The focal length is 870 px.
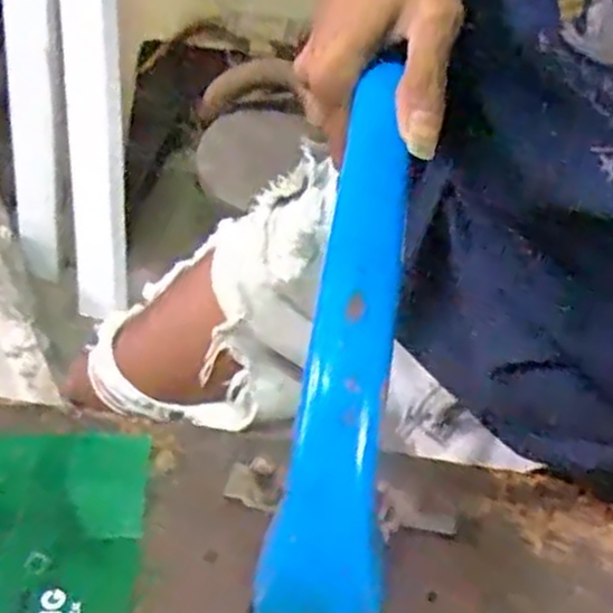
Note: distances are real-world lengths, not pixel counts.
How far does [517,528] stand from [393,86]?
0.243 metres

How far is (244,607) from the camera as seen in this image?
303 millimetres

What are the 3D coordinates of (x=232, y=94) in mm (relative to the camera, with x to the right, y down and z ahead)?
(-125, -356, 1439)

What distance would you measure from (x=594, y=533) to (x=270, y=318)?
252mm

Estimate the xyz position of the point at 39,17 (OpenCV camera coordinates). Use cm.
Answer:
(-46.6, -50.5, 147.5)

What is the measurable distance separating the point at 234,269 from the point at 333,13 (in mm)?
249

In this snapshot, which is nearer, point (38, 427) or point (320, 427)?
point (320, 427)

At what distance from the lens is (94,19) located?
1.473m

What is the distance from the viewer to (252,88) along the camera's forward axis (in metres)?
1.417

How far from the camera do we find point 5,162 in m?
1.885

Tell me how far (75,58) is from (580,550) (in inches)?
51.46

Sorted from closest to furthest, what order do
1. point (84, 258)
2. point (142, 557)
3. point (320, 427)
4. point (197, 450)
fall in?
point (320, 427)
point (142, 557)
point (197, 450)
point (84, 258)

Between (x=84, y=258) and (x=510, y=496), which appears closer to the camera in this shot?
(x=510, y=496)

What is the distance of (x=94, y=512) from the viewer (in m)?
0.467

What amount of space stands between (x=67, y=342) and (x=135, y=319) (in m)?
1.145

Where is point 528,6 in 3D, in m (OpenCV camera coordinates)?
(0.086, -0.116, 0.336)

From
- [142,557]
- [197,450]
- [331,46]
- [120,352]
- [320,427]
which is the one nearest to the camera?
[320,427]

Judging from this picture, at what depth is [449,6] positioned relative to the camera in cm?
37.8

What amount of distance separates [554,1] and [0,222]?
5.331 feet

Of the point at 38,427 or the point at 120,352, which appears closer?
the point at 38,427

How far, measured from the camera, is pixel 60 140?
1.702 meters

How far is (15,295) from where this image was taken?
153.4 cm

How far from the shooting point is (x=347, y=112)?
0.404 meters
